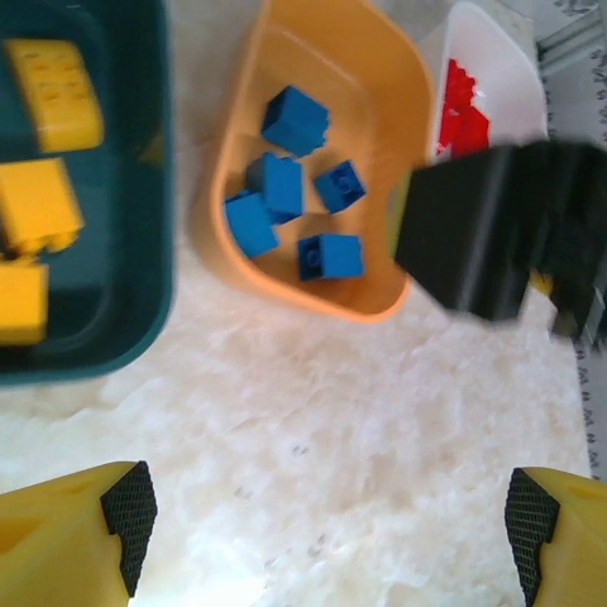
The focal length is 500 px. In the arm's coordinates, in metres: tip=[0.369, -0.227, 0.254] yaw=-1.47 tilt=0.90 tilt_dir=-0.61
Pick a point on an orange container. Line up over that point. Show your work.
Orange container: pixel (337, 49)
Where the gripper would land: (58, 429)
Error right in the image ≈ 0.177 m
Error up in the image ≈ 0.308 m
Image right, in the arm's axes = (cos(yaw), sin(yaw)) = (cos(-1.47), sin(-1.47)) = (0.101, -0.995)
Image up, in the arm's axes = (-sin(yaw), cos(yaw)) = (0.995, 0.101)
Move = error right × image right + error up × image up = 0.177 × (0.101, -0.995) + 0.308 × (0.995, 0.101) = (0.324, -0.145) m
Target = tip + move = (0.369, -0.227) + (0.324, -0.145) = (0.693, -0.372) m
Distance to move = √(0.324² + (-0.145)²) = 0.355 m
Lined up already (within 0.02 m)? 0.355 ≥ 0.02, so no
